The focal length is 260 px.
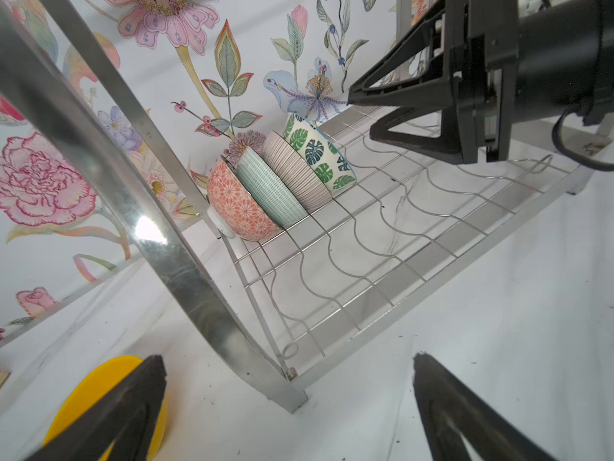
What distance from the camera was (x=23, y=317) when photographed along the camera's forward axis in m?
0.431

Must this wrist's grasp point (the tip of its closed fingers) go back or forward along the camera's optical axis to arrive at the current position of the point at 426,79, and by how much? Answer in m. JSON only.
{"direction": "forward", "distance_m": 0.067}

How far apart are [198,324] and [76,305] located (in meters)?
0.422

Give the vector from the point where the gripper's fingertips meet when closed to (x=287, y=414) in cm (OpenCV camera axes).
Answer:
(-1.2, 11.3, 15.2)

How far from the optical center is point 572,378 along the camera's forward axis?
0.721 ft

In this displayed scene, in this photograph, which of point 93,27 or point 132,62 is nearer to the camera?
point 93,27

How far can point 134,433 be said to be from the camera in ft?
0.258

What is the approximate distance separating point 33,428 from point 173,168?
1.104 feet

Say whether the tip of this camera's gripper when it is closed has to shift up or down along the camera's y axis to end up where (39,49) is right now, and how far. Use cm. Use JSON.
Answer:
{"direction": "up", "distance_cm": 11.2}

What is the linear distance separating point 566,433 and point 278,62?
21.32 inches

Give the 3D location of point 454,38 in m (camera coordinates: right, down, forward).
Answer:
(0.083, -0.102, 0.151)

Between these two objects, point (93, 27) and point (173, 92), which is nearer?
point (93, 27)

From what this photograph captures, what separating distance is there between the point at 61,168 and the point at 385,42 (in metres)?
0.625

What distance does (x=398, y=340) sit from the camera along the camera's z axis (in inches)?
10.43

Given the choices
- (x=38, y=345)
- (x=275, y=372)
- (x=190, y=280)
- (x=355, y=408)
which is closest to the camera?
(x=190, y=280)

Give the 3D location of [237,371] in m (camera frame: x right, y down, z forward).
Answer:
(-0.044, 0.083, 0.162)

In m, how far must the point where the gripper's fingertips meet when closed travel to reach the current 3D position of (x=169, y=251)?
0.084

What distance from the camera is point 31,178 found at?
348 mm

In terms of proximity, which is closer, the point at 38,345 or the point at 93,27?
the point at 93,27

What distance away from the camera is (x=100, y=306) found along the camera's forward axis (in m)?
0.391

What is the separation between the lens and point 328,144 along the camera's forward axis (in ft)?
0.938

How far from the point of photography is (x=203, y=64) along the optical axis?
0.395 m

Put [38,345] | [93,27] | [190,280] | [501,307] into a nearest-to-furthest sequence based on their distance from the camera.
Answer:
[190,280] → [501,307] → [93,27] → [38,345]

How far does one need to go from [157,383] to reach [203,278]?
0.057 m

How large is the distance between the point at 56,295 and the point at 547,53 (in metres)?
0.683

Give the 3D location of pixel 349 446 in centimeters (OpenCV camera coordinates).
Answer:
(3.4, 16.9, 22.3)

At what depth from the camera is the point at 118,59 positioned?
33.7 cm
